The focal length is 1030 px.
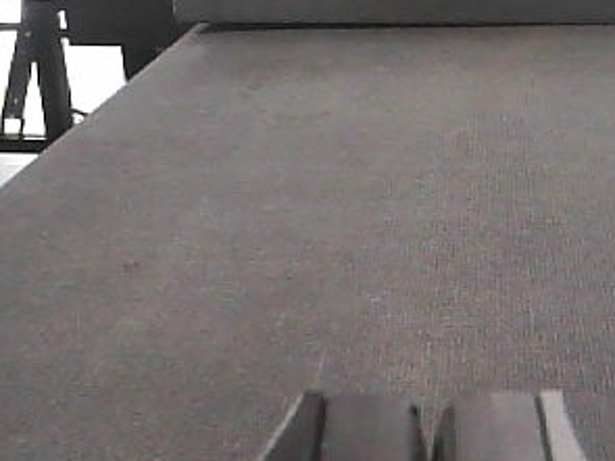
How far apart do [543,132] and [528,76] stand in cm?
13.4

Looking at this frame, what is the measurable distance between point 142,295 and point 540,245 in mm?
199

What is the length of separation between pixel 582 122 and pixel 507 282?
243 mm

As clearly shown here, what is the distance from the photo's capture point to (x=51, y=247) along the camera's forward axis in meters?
0.566

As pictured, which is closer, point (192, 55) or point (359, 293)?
point (359, 293)

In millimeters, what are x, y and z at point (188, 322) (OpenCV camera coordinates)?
(-53, 41, 475)

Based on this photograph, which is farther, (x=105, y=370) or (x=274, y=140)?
(x=274, y=140)

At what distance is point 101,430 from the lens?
0.403 metres

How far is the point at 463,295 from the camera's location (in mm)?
479

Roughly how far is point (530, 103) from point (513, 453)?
26.21 inches

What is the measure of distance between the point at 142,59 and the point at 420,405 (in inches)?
43.63

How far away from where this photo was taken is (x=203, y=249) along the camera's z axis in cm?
54.7

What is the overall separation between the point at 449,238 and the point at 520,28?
451mm

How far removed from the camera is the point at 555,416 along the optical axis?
0.329ft

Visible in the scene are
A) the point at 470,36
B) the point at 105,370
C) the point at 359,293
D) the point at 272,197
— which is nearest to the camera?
the point at 105,370

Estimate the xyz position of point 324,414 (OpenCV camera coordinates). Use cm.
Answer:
(0.2, 1.8, 10.2)

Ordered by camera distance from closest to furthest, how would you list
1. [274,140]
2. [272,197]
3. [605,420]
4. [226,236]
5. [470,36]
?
1. [605,420]
2. [226,236]
3. [272,197]
4. [274,140]
5. [470,36]

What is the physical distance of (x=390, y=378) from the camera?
1.376 ft

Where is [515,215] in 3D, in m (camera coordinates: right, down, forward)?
(0.114, -0.008, 0.555)

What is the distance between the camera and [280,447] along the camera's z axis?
0.098m

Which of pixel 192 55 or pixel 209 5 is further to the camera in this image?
pixel 209 5

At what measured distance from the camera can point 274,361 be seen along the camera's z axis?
1.437 feet

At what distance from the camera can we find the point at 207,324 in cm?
47.1
